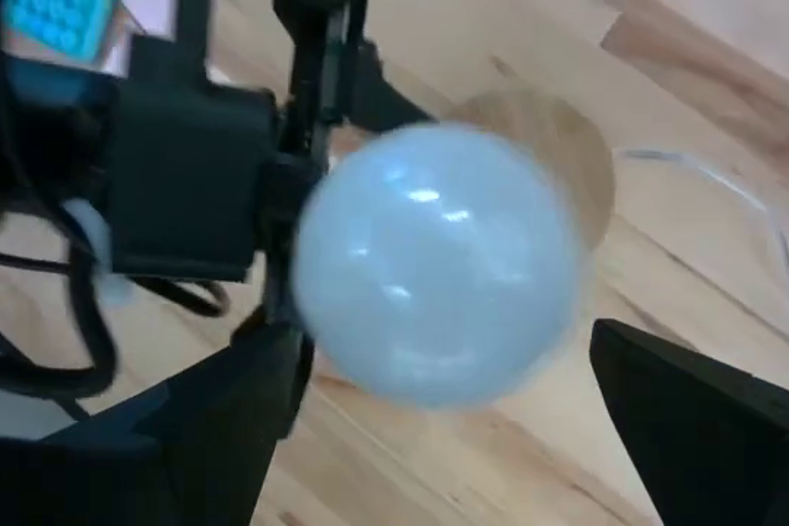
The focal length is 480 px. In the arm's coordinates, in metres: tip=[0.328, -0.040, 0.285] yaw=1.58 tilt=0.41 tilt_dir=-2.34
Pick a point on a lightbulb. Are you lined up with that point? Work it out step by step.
Lightbulb: pixel (439, 263)
Going straight down, the gripper lands at: (460, 343)
Error right in the picture ≈ -0.001 m
Error up in the picture ≈ 0.019 m
Picture right, in the arm's axes = (cos(yaw), sin(yaw)) = (cos(1.58), sin(1.58)) = (-0.009, 1.000)
Picture up, in the arm's axes = (-sin(yaw), cos(yaw)) = (-1.000, -0.009)
Move = error right * picture right + error up * picture up = -0.001 * (-0.009, 1.000) + 0.019 * (-1.000, -0.009) = (-0.019, -0.001) m
New position = tip + move = (0.328, -0.040) + (-0.019, -0.001) = (0.309, -0.041) m
Length of the move = sqrt((-0.019)^2 + (-0.001)^2) = 0.019 m
Lined up (within 0.02 m)? 0.019 < 0.02, so yes
